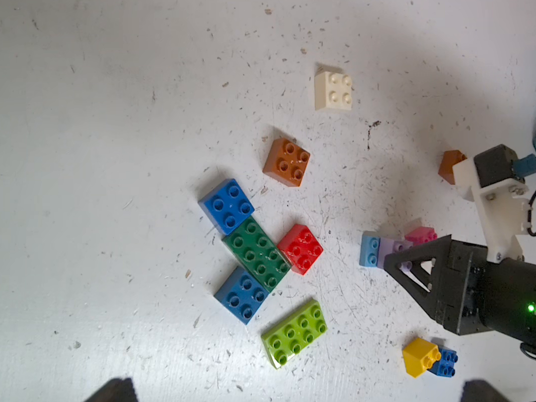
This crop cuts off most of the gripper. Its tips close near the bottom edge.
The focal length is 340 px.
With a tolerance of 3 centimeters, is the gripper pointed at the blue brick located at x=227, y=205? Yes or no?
No

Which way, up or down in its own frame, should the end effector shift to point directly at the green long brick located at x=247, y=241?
down

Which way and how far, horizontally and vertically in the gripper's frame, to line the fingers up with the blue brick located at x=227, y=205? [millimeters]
left by 56 and down by 33

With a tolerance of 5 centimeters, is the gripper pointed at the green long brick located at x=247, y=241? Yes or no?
No

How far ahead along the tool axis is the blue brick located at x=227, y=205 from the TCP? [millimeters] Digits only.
178

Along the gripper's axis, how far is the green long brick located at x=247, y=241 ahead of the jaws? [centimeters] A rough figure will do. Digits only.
18

